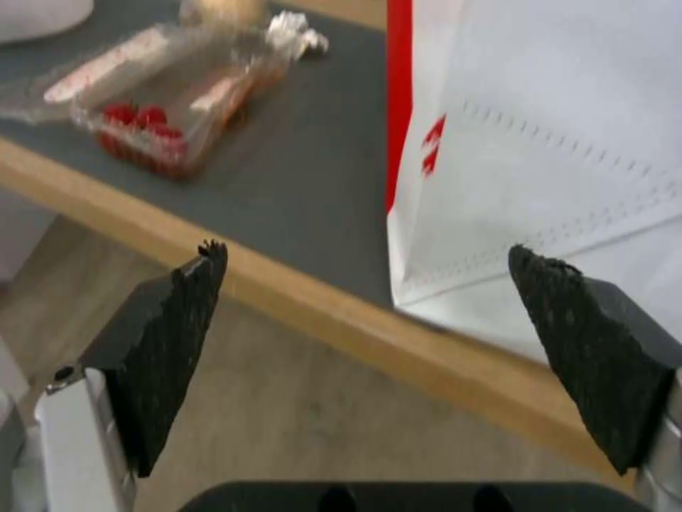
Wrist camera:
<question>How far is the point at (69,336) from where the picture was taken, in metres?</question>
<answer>1.016 m.</answer>
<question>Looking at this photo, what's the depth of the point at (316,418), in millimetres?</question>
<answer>970 mm.</answer>
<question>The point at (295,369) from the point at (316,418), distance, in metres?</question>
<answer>0.135 m.</answer>
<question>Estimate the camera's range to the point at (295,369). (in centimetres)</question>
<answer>104.8 cm.</answer>
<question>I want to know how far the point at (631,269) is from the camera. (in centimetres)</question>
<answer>14.7 cm.</answer>
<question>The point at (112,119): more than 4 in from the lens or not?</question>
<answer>Yes.</answer>
